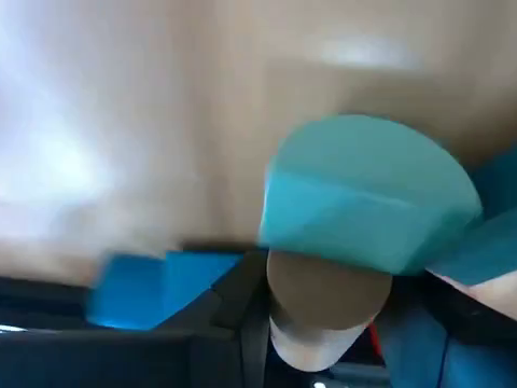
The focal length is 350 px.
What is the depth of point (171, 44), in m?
0.064
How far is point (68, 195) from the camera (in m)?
0.105
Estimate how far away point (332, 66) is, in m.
0.064
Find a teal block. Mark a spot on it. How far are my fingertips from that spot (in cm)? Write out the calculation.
Where the fingertips would meet: pixel (321, 258), depth ≈ 11.0 cm
Teal block: pixel (366, 205), depth ≈ 6.3 cm
Ahead = object depth - fingertip depth = 6.3 - 11.0 = -4.7 cm
Right of the fingertips ≈ 0.4 cm
Down from the fingertips ≈ -1.8 cm
Total distance = √(ahead² + right² + down²) = √((-4.7)² + 0.4² + (-1.8)²) = 5.0 cm
